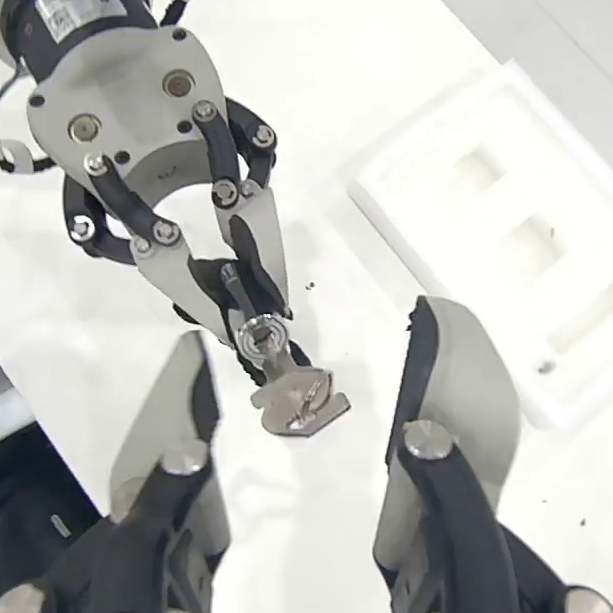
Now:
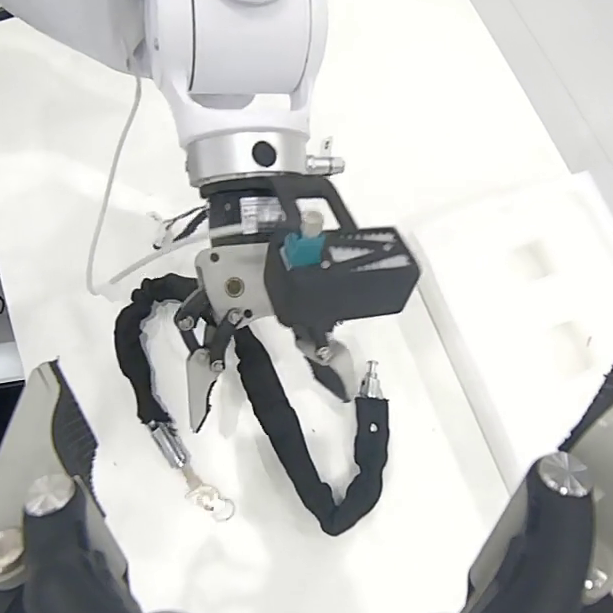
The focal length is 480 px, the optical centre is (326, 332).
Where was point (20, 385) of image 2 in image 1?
[36, 425]
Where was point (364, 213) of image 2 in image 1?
[303, 170]
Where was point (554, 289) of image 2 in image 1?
[507, 191]
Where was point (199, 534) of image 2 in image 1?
[242, 514]
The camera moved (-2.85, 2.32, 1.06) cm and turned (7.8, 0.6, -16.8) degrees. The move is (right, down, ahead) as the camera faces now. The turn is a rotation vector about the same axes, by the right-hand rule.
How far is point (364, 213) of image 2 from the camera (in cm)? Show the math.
Match in image 1: (303, 170)
Lens distortion: small
Without the rotation = (303, 170) rotated by (-7.8, -0.6, 16.8) degrees = (336, 239)
Parallax in x = 336 - 364 = -28 px
Pixels from centre = 336 - 326 = 10 px
Depth = (focal length * move right - pixels from centre * move ahead) / parallax = (480 * (-2.85) - 10 * 1.06) / (-28) = (-1368 - 10.6) / (-28) = -1378.6 / (-28) = 49.2 cm
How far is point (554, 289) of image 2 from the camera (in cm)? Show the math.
Match in image 1: (507, 191)
Lens distortion: small
Without the rotation = (507, 191) rotated by (-7.8, -0.6, 16.8) degrees = (520, 315)
Parallax in x = 520 - 554 = -34 px
Pixels from centre = 520 - 326 = 194 px
Depth = (focal length * move right - pixels from centre * move ahead) / parallax = (480 * (-2.85) - 194 * 1.06) / (-34) = (-1368 - 205.64) / (-34) = -1573.64 / (-34) = 46.3 cm
